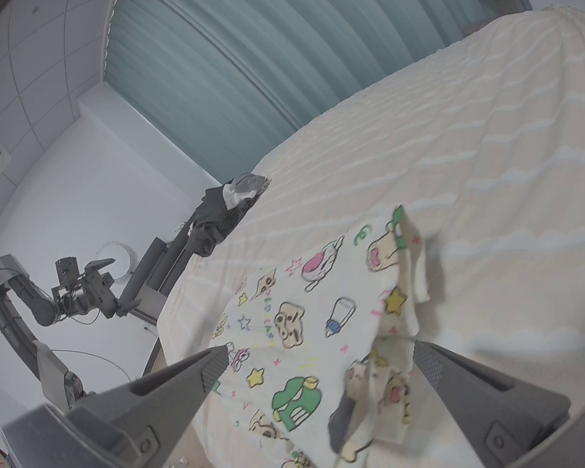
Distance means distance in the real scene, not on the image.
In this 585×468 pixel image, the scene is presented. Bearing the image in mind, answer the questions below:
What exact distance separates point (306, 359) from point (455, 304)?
12.9 cm

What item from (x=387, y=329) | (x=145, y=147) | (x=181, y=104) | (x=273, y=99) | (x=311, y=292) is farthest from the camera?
(x=145, y=147)

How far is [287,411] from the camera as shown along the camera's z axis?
0.114m

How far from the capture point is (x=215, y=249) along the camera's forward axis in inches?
31.35

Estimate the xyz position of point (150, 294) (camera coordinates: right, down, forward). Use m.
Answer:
(-1.832, 0.737, 2.208)

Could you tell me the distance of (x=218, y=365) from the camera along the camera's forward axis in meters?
0.082

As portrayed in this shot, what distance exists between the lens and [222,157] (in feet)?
7.714

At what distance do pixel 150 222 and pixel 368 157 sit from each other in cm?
283.9

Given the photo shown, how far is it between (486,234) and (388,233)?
93 millimetres

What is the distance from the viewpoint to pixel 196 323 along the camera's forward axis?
1.581 ft

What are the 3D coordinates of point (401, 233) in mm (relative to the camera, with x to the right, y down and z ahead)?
(80, -1, 133)

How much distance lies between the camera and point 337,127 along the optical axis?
2.267 feet

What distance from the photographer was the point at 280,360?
0.167 metres

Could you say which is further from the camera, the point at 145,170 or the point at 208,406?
the point at 145,170

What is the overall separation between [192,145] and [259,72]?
1.459 metres

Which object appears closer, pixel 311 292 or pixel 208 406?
pixel 311 292

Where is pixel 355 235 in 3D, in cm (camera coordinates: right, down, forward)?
(5.6, 0.1, 17.0)

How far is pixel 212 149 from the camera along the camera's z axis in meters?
2.296

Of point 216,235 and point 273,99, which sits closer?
point 216,235

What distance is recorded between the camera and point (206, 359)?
7.4 cm

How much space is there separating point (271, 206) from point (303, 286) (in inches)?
16.90

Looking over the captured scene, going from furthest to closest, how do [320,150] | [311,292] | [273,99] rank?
[273,99], [320,150], [311,292]

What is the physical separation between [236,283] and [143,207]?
2.659 meters
